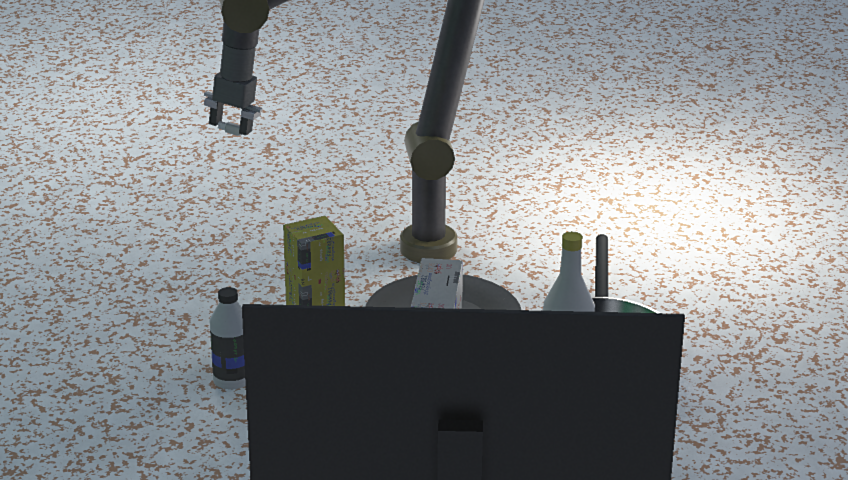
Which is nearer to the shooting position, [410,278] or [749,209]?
[410,278]

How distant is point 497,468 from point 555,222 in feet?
3.570

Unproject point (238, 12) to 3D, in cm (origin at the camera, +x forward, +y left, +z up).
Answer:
(289.6, 29.7, 36.5)

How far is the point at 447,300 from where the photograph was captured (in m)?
2.629

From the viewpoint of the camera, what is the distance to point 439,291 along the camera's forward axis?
2.652 m

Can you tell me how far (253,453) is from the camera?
2269mm

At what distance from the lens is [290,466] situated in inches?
89.61

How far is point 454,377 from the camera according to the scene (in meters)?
2.205

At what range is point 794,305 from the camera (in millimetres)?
3037

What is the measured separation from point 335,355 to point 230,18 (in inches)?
34.79

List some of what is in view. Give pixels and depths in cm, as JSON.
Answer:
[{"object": "box", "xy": [314, 263], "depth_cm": 282.2}]

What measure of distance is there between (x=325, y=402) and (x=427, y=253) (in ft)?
3.080

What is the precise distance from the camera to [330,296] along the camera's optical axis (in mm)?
2864

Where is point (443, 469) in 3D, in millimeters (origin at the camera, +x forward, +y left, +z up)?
(2238, -24, -284)

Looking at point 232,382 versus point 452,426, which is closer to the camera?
point 452,426

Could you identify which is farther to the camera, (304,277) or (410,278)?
(410,278)

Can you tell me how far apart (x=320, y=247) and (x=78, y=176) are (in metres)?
0.821

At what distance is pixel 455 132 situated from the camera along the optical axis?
363.7 centimetres
